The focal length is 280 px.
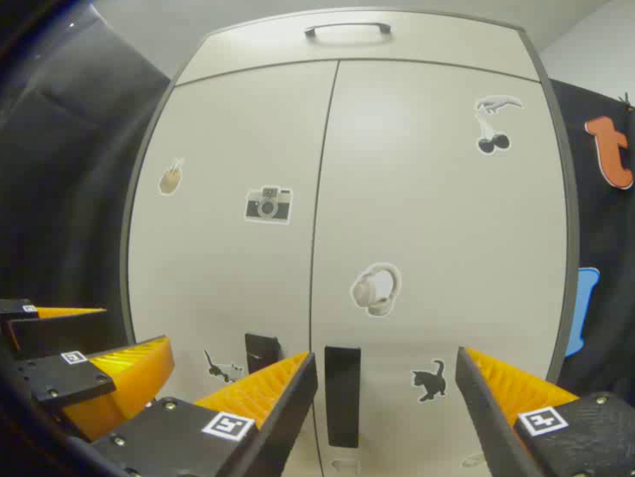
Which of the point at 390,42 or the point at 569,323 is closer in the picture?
the point at 569,323

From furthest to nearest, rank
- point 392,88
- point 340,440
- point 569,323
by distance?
point 392,88, point 340,440, point 569,323

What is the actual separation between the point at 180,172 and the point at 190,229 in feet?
0.294

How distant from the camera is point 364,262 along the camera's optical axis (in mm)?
245

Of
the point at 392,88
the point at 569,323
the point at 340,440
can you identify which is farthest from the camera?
the point at 392,88

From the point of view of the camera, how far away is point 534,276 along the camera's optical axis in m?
0.203

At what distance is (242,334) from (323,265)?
12.0 centimetres

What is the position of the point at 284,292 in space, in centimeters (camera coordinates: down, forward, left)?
(5.8, 25.9, 3.3)

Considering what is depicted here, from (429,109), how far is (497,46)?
21.4 cm

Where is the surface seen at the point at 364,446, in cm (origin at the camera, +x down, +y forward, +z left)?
(25.5, 21.9, -3.1)

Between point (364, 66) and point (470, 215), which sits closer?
point (470, 215)

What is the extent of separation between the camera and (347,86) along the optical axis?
0.928 feet

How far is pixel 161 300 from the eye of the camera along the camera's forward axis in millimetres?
301

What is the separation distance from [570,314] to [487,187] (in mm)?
181

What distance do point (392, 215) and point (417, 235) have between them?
1.24 inches

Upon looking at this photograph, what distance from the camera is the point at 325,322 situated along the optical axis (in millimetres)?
246

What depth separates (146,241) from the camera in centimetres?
31.9

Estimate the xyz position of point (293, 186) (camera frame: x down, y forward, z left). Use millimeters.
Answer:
(-58, 272, 25)

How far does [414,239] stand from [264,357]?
0.610 feet

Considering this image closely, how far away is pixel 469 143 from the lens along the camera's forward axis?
0.238 meters

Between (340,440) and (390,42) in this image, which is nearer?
(340,440)

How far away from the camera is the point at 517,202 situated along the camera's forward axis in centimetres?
21.7

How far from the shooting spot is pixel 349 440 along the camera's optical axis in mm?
223
